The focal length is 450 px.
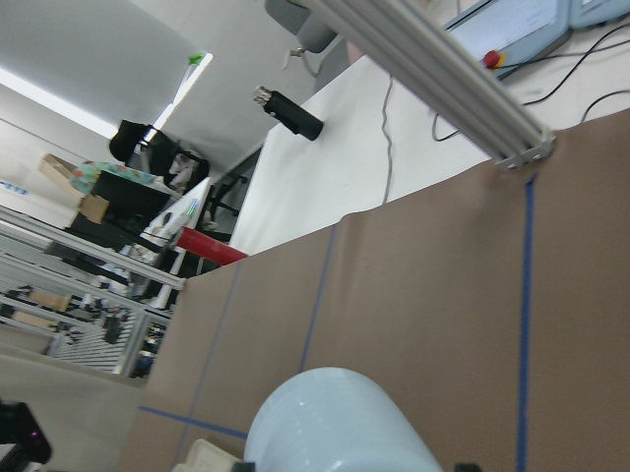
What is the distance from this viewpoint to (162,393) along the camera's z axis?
4.025 feet

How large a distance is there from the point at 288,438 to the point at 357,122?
114.1cm

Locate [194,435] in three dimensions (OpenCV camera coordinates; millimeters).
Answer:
(-261, 432, 977)

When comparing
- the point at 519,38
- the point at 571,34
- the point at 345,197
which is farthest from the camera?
the point at 345,197

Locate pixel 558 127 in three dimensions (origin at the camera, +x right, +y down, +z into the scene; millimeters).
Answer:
(365, -161, 684)

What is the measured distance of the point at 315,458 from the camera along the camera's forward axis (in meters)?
0.136

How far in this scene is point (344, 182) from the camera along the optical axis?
1145 mm

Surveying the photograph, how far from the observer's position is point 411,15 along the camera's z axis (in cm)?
42.5

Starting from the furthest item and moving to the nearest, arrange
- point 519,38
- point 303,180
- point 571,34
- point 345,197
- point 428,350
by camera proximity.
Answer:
1. point 303,180
2. point 345,197
3. point 519,38
4. point 571,34
5. point 428,350

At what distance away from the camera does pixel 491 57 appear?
808mm

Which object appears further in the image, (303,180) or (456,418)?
(303,180)

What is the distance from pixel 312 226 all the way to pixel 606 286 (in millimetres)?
805

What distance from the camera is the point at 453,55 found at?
45.2cm

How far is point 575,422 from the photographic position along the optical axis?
400mm

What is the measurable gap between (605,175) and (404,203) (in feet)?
0.999

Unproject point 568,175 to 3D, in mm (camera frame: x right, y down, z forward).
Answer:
(283, -66, 510)

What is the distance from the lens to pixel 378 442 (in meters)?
0.139

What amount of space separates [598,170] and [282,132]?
131.7 centimetres

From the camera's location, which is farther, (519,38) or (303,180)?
(303,180)

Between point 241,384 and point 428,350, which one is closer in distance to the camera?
point 428,350

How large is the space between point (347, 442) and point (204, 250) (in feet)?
4.162

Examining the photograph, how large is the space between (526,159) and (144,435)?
1.157 metres

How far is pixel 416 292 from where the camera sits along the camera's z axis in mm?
625
